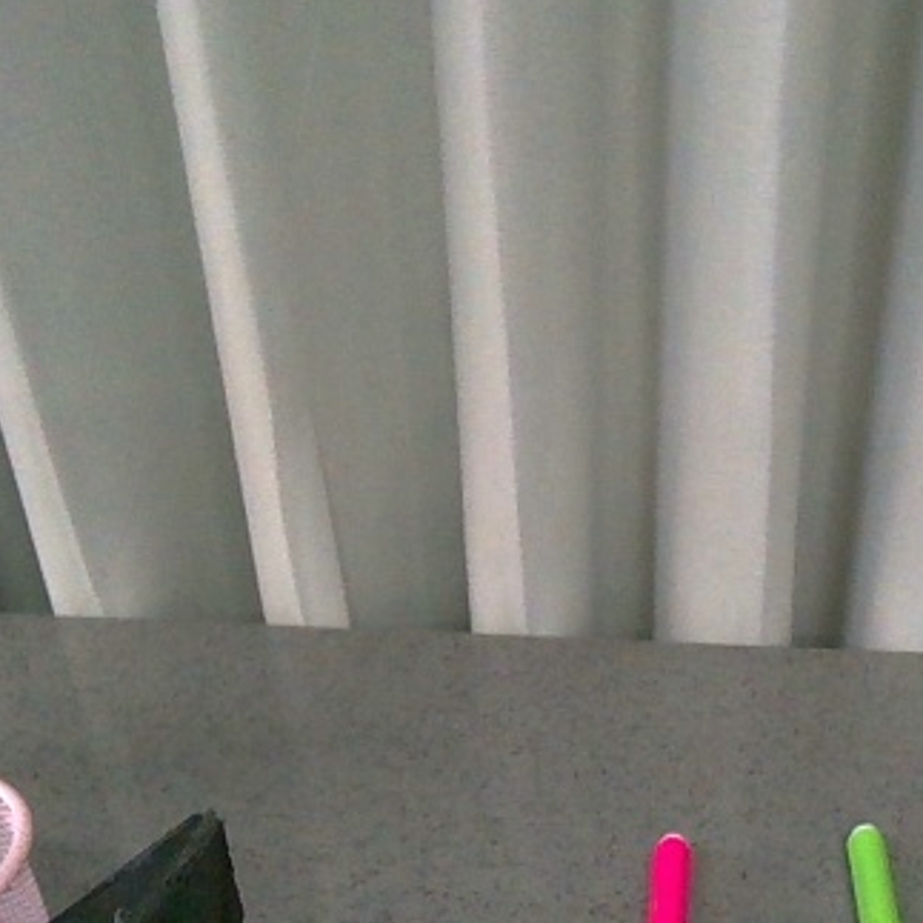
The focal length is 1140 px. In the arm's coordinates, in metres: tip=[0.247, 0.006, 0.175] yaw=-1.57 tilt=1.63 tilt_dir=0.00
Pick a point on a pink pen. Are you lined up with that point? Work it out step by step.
Pink pen: pixel (667, 918)
Where the gripper would land if it went straight down: below the picture
Error right in the picture ≈ 0.014 m
Error up in the picture ≈ 0.260 m
Picture right, in the arm's axes = (cos(yaw), sin(yaw)) = (cos(-1.57), sin(-1.57)) = (0.001, -1.000)
Picture up, in the arm's axes = (-sin(yaw), cos(yaw)) = (1.000, 0.001)
Move = error right × picture right + error up × picture up = 0.014 × (0.001, -1.000) + 0.260 × (1.000, 0.001) = (0.260, -0.014) m
Goal = tip + move = (0.247, 0.006) + (0.260, -0.014) = (0.507, -0.008) m
Distance to move = √(0.260² + (-0.014)²) = 0.260 m
Lined up (within 0.02 m)? 0.260 ≥ 0.02, so no
